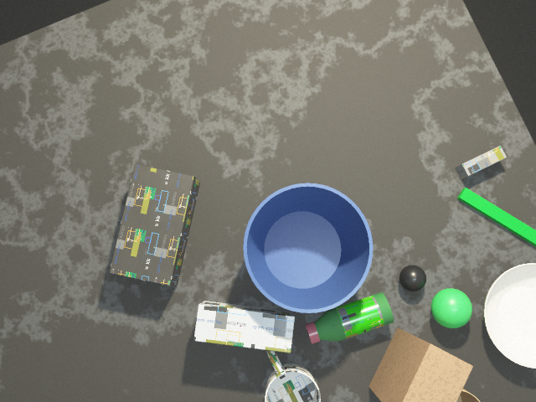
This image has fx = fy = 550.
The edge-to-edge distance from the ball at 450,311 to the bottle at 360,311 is 60 millimeters.
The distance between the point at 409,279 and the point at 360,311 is 89 millimeters.
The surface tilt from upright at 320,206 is 15 deg.
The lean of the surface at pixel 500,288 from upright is 52 deg.
